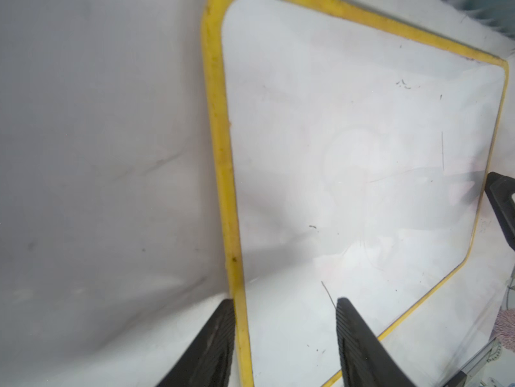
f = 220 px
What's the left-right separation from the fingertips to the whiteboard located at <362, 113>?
1.5 in right

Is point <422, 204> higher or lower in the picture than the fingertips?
higher

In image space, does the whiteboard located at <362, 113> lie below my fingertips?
no

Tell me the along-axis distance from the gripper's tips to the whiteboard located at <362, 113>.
~2.2 in

